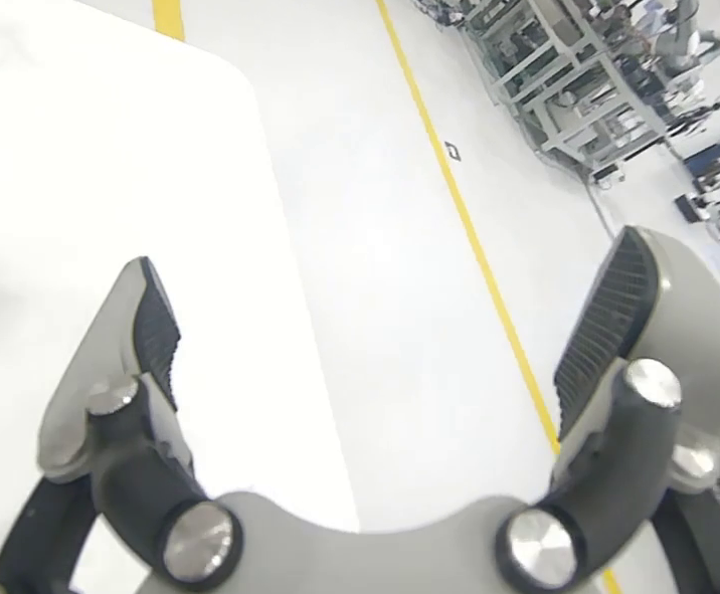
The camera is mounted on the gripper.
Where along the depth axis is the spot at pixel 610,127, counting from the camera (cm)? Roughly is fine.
386
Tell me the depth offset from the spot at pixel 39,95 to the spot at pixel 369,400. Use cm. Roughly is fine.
106
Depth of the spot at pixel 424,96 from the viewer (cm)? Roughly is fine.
261
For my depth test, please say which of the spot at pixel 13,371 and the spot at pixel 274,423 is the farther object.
spot at pixel 274,423
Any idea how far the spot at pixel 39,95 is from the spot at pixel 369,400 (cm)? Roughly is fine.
121
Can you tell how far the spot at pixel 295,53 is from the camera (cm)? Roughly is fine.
189
